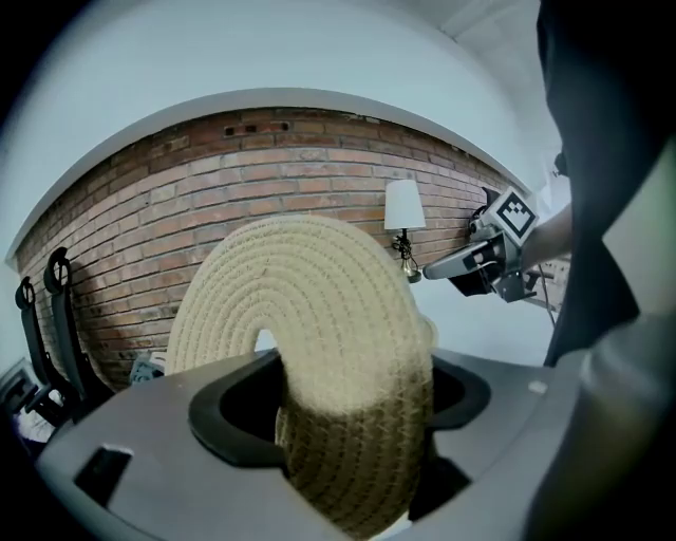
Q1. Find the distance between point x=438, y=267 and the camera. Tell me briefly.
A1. The camera is 8.1in from point x=438, y=267.

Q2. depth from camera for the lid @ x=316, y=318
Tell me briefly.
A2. 3.7in.

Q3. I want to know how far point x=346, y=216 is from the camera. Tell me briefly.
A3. It's roughly 23.5in from the lens.

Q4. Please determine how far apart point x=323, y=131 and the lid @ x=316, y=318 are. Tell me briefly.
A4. It's about 27.2in.

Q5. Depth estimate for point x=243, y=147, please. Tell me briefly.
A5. It's 16.5in away.

